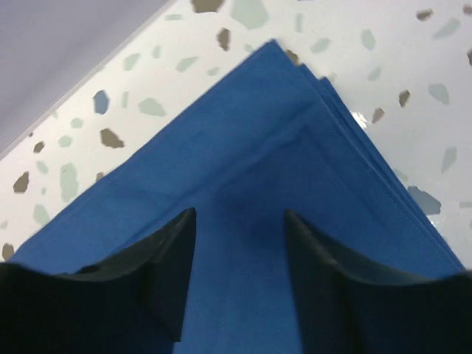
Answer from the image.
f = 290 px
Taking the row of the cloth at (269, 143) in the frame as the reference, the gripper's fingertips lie below it.
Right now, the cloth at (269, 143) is 5 centimeters from the gripper tips.
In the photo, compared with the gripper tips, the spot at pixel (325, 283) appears lower.
